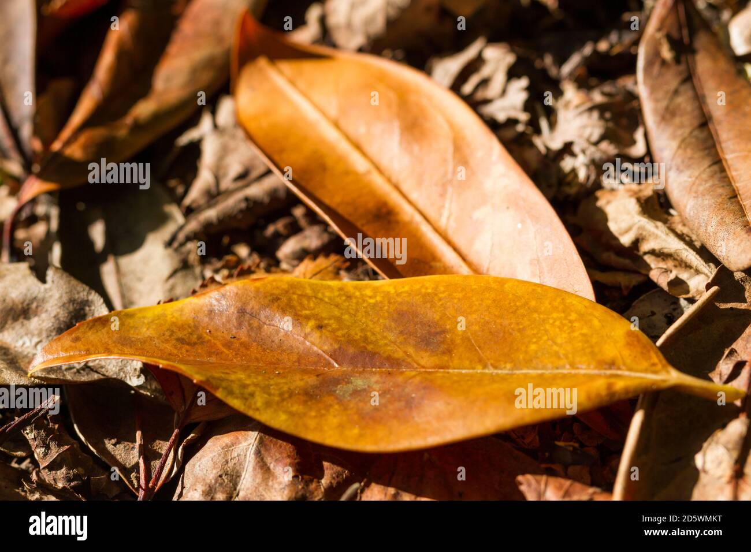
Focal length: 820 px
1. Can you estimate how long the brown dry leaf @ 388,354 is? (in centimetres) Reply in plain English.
close to 10.3 centimetres
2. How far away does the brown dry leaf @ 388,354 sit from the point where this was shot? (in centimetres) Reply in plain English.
It's about 12.4 centimetres away.
